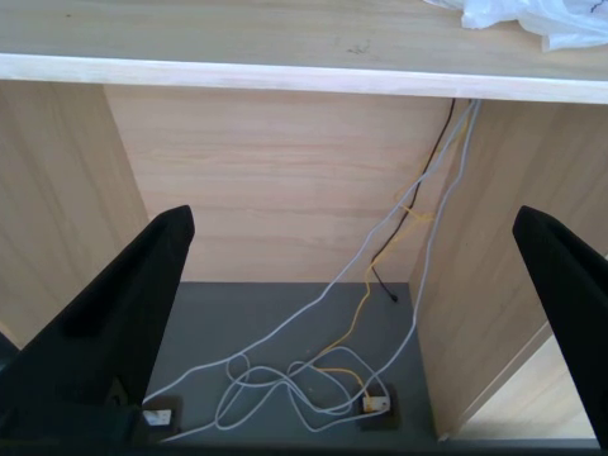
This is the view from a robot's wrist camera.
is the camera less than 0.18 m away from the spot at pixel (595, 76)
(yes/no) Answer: no
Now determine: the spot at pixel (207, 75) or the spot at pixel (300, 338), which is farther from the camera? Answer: The spot at pixel (300, 338), by depth.
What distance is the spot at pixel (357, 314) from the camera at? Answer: Looks like 1.25 m.
